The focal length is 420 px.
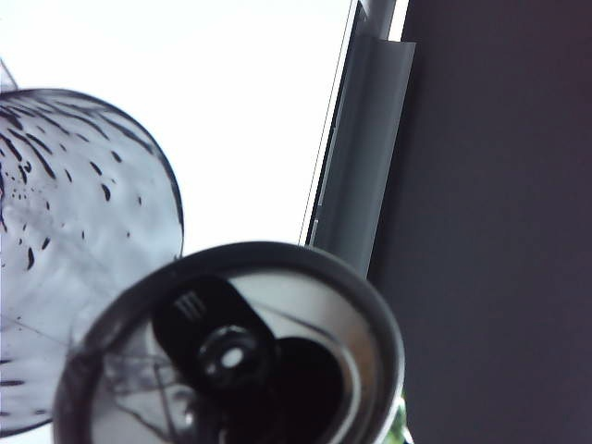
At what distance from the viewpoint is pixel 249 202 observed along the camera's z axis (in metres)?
0.342

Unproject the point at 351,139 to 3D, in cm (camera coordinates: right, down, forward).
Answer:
(6.6, -10.6, 54.4)

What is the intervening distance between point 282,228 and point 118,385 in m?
0.343

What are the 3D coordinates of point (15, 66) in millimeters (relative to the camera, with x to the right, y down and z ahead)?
(-111, -60, 162)

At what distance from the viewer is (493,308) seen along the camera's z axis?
477 millimetres

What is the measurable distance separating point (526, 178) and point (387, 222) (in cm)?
16.6

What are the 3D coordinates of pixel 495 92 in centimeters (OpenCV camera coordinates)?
(23.2, -15.4, 50.6)

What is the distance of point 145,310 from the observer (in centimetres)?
6.7

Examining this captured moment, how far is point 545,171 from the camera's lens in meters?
0.471

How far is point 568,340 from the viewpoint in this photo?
0.442 m

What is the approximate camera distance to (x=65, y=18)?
0.178 meters

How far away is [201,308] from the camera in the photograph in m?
0.069

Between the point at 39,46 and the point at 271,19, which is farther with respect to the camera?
the point at 271,19

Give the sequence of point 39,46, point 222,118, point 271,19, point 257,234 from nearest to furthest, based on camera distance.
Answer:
1. point 39,46
2. point 222,118
3. point 271,19
4. point 257,234

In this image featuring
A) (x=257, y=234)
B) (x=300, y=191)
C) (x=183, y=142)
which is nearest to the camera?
(x=183, y=142)

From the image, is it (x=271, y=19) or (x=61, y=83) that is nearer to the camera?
(x=61, y=83)

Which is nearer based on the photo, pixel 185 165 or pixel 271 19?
pixel 185 165

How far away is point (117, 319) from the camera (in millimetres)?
66

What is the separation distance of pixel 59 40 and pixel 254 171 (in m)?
0.179

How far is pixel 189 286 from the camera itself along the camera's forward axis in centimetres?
7.0

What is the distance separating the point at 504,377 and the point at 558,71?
1.140ft

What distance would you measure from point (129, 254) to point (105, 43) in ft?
0.419
